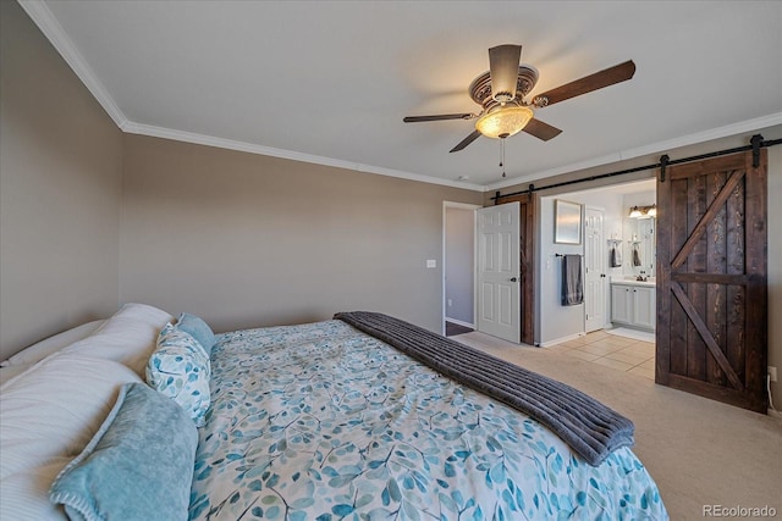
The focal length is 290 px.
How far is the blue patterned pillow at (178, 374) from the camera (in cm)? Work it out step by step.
Edge pixels: (168, 322), (200, 427)
Real size ~ 41.5 cm
Apparent size = sqrt((200 - 168)**2 + (427 - 322)**2) = 110 px
Depth = focal length * real size / apparent size = 290 * 41.5 / 110 = 109.4 cm
